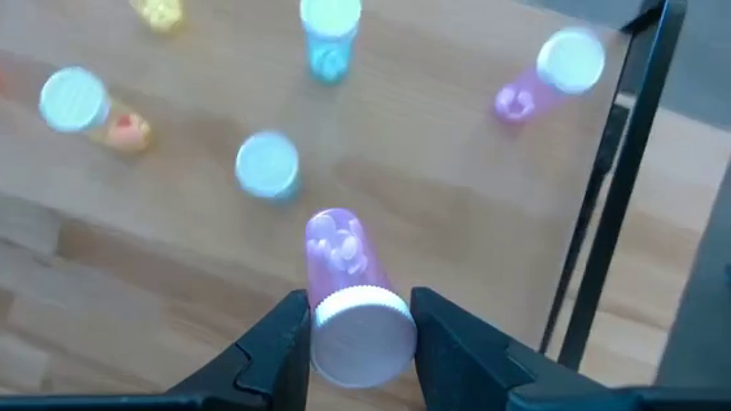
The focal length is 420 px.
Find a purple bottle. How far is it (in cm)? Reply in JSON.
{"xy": [565, 73], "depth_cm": 18.1}
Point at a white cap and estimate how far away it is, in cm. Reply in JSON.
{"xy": [363, 339], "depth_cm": 9.4}
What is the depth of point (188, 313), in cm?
38.9
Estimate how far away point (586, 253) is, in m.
0.242
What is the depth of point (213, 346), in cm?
38.9
